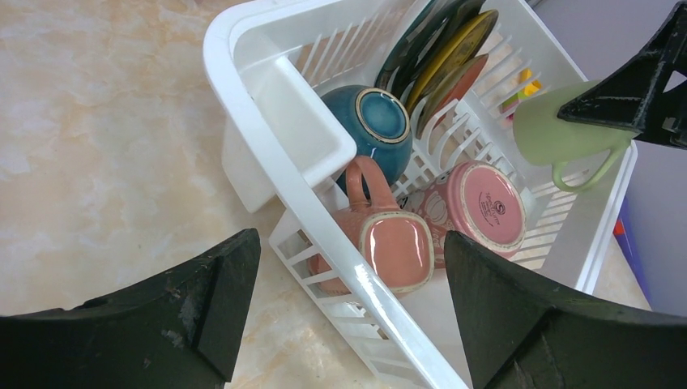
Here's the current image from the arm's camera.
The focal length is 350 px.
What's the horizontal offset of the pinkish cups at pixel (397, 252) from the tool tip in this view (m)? right by 0.029
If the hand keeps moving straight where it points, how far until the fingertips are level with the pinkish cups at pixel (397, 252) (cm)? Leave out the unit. 3.0
